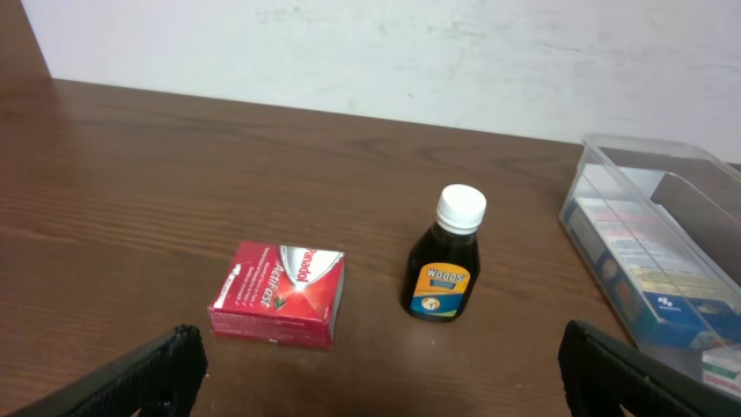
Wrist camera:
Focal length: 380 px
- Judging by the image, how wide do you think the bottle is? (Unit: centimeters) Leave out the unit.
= 4.6
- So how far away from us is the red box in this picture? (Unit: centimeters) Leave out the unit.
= 26.1
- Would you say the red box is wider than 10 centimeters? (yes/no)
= no
